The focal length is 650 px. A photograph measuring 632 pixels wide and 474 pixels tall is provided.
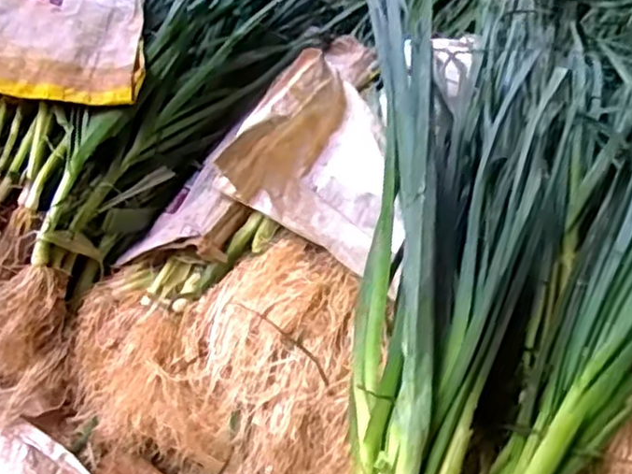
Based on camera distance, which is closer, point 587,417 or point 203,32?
point 587,417

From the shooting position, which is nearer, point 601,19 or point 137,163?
point 137,163

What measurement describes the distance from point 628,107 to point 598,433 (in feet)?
1.56

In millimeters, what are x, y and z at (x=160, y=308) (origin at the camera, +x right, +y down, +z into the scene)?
(-161, 73, 652)

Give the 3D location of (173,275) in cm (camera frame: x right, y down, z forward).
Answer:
(-15.6, 4.2, 68.9)

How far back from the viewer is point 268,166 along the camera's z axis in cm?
58.6

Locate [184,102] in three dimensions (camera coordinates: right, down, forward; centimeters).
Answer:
(-16.2, -16.4, 78.2)

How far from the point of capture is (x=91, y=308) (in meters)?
0.67

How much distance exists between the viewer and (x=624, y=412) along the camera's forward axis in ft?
1.62

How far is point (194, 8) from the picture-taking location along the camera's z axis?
0.84m

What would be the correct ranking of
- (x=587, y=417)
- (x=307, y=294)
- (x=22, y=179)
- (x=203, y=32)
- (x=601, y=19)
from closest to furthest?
1. (x=587, y=417)
2. (x=307, y=294)
3. (x=22, y=179)
4. (x=203, y=32)
5. (x=601, y=19)

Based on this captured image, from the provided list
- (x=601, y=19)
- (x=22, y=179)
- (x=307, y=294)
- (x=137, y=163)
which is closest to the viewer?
(x=307, y=294)

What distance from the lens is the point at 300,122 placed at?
58.2cm

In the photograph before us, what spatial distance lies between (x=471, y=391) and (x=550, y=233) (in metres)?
0.22

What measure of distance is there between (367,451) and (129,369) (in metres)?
0.32

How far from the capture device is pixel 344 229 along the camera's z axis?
614 millimetres

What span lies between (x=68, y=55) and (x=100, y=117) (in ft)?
0.32

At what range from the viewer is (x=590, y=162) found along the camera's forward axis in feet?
2.37

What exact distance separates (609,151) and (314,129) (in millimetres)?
346

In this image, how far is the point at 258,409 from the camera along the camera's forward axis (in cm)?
56.7

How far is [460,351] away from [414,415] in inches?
2.56

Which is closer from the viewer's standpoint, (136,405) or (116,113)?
(136,405)

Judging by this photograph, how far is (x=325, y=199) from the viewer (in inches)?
23.96
